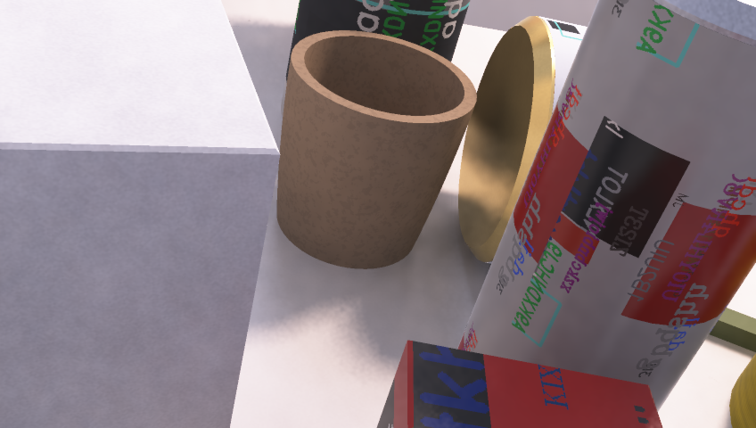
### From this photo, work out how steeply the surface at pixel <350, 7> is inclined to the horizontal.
Around 90°.

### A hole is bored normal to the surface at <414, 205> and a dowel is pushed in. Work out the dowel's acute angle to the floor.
Around 5°.

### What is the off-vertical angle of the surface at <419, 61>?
Around 1°.

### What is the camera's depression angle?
Around 35°.

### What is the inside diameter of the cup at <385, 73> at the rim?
Around 2 in.

